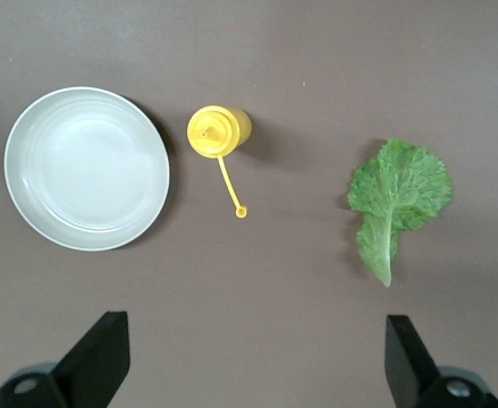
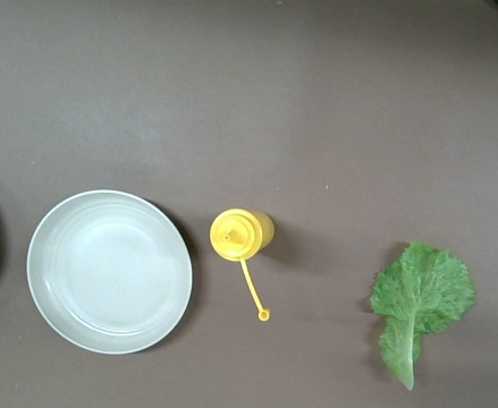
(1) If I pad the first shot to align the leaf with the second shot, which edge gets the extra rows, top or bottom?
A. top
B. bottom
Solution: A
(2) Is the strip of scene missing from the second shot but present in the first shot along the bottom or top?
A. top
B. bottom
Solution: B
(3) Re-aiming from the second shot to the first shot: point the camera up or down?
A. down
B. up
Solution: A
